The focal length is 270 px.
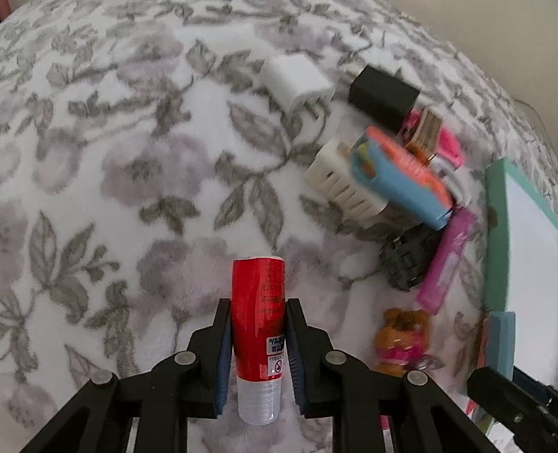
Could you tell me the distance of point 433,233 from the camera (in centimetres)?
15.8

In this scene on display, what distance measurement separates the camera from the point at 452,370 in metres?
0.160

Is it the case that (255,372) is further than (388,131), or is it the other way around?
(388,131)

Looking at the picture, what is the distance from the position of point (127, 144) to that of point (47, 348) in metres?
0.146

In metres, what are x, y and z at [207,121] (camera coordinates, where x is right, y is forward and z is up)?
(-0.049, 0.175, 0.073)

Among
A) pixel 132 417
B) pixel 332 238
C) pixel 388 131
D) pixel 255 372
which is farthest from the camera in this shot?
pixel 388 131

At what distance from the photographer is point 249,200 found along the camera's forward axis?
0.164 metres

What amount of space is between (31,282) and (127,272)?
2.96 inches

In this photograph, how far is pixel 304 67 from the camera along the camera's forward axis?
7.08 inches

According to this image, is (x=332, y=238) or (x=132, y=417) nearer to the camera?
(x=132, y=417)

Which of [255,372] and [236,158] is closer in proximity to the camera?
[255,372]

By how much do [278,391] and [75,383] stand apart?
122 mm

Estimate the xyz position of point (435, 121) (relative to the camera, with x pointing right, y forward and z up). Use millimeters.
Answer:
(133, 189, 88)

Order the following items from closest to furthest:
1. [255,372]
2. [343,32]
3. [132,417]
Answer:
[132,417]
[255,372]
[343,32]

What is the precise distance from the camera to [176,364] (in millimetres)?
71

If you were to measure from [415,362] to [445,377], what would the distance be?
63mm

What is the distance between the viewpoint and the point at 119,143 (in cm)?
15.7

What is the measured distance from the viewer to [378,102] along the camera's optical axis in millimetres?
186

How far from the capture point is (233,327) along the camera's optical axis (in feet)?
0.338

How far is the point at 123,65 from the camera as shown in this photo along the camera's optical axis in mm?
179

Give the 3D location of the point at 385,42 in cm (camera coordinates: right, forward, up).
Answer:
(13.7, 26.2, 22.8)

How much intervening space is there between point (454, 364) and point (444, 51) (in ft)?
1.406

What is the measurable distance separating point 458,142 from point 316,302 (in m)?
0.223
